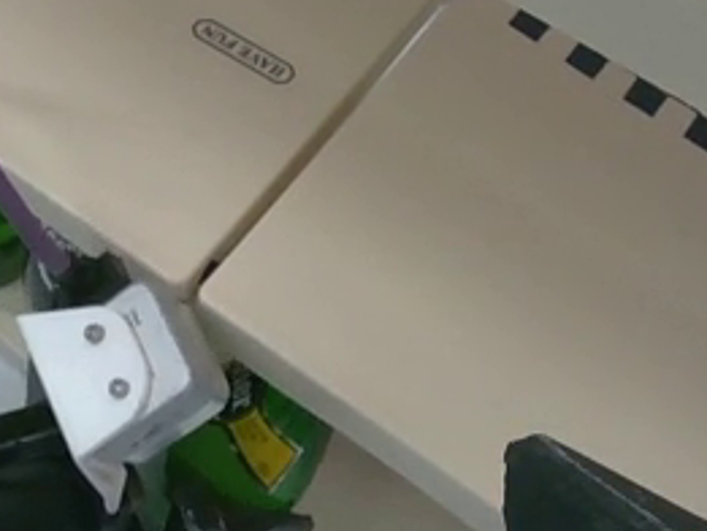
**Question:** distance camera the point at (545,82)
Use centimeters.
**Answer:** 39.5 centimeters.

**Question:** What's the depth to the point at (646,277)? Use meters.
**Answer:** 0.365 meters.

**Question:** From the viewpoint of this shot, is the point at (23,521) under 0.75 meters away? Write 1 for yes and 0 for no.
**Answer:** 1

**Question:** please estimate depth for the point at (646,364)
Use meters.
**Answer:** 0.349 meters.

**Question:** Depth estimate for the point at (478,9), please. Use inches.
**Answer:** 16.0 inches.

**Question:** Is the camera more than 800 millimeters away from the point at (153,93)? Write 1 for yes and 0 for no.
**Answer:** 0

